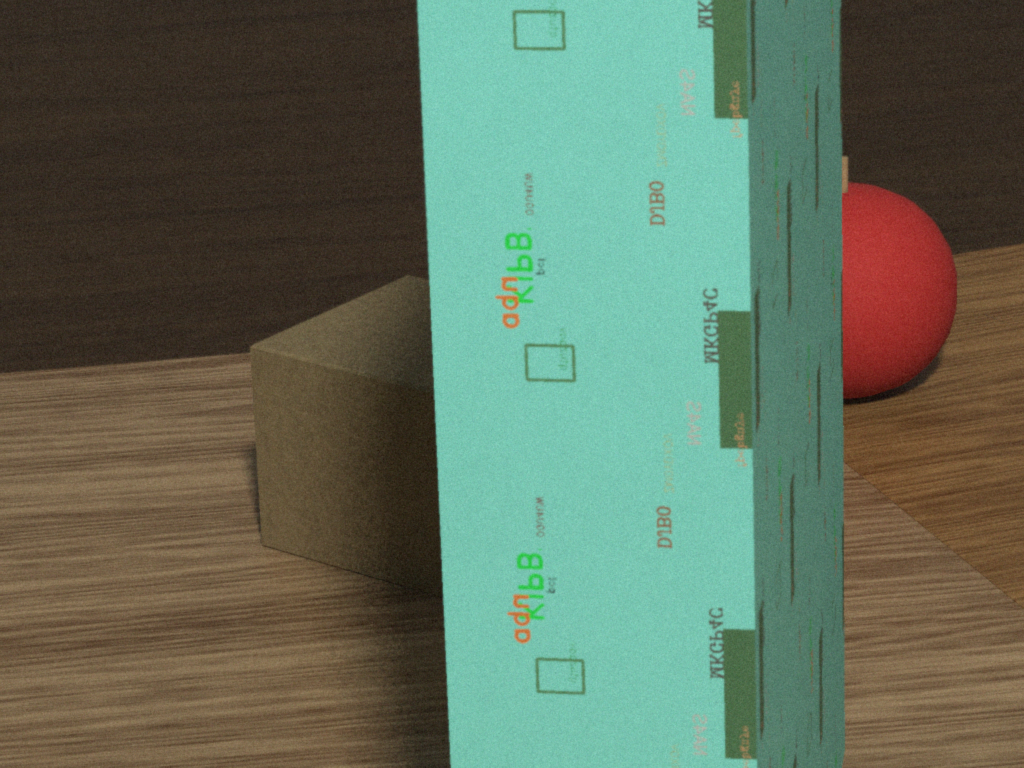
Seen from the camera, the spot at pixel <801, 554> lies at a depth of 838 millimeters.
A string stretched from the spot at pixel <986, 358> to the spot at pixel <748, 459> would measure 489 millimeters.
The spot at pixel <748, 459> lies at roughly 732 millimeters from the camera.
Measured from the camera, the spot at pixel <694, 600> is 744 millimeters away.
Comparing the spot at pixel <54, 303> and the spot at pixel <849, 638>, the more distant object is the spot at pixel <54, 303>.
Measured from the camera, the spot at pixel <915, 654> is 1020 millimeters away.
